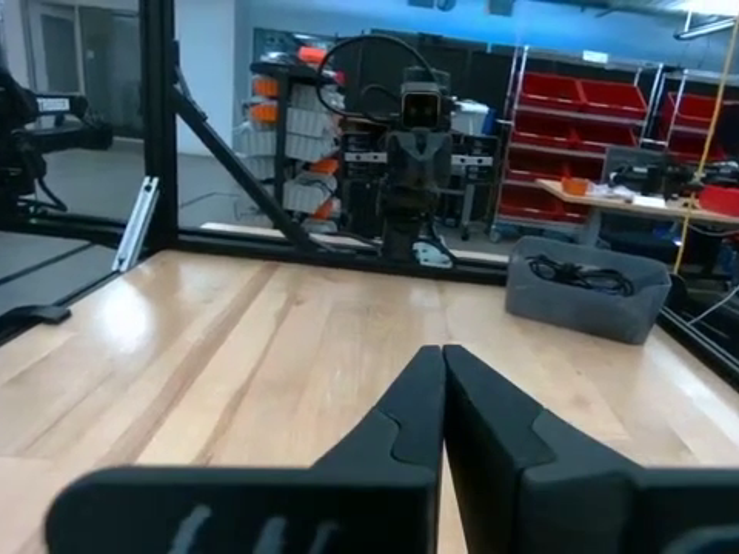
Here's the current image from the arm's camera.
Input: What's the distance from my viewpoint to the point at column 359, row 285? Use inches. No need to be exact.
Output: I'd say 27 inches.
Input: Give the depth of the point at column 533, row 73 relative to the camera. Use inches. No need to be exact.
Output: 148 inches or so.
Input: Camera distance of the point at column 45, row 331? Use inches. No need to be exact.
Output: It's roughly 19 inches from the lens.
Input: What's the range from the camera to the point at column 708, row 283? Use inches. No need to be exact.
Output: 140 inches or so.
